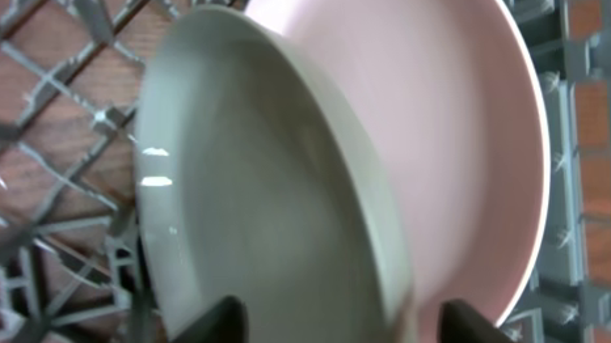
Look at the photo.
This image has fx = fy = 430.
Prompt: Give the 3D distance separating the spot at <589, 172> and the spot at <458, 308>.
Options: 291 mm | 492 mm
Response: 291 mm

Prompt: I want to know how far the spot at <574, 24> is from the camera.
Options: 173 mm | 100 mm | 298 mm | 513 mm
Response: 298 mm

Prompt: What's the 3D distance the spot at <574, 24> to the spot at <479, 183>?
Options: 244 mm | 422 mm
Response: 244 mm

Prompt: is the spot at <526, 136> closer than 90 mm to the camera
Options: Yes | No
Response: No

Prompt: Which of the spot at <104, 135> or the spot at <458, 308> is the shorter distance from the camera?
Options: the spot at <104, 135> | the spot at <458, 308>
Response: the spot at <458, 308>

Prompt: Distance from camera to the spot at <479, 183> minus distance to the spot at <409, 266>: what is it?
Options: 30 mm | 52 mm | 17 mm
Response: 30 mm

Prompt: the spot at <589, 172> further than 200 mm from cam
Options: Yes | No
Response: Yes

